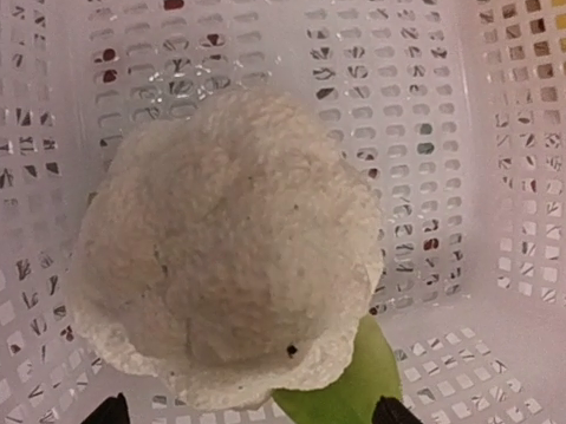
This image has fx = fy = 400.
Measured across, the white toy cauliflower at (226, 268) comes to 9.2 cm.
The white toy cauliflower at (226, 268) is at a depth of 10.2 cm.
